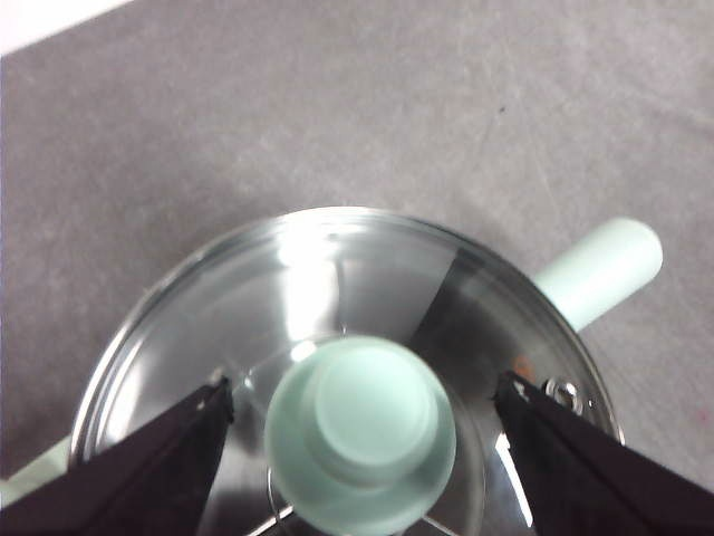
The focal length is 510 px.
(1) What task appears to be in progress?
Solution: The gripper appears to be reaching for the knob of a pot lid, either to lift it or having just set it down.
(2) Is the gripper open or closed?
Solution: Open
(3) From where this photo was taken, how far away is the point at x=573, y=279? Use millimeters.
Solution: The camera is separated from the point at x=573, y=279 by 209 mm.
(4) Assess if the green knob at x=359, y=429 is at a larger distance from the camera than the point at x=111, y=326.
Solution: No
(5) Give the depth of the point at x=415, y=439 relative to the camera. Use millimeters.
Solution: In this image, the depth of the point at x=415, y=439 is roughly 112 mm.
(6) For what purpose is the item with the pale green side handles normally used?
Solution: Cooking food
(7) What's the depth to the point at x=233, y=458? Use millimeters.
Solution: The distance from the camera to the point at x=233, y=458 comes out to 161 mm.
